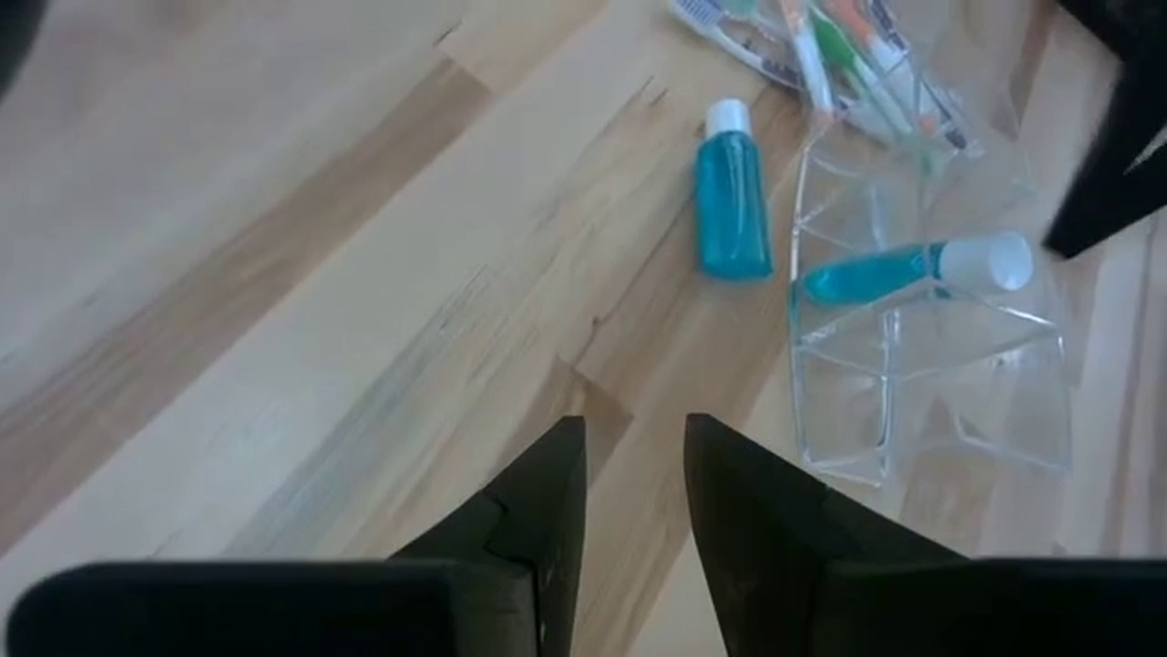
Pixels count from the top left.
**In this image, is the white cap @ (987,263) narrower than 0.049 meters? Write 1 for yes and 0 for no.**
1

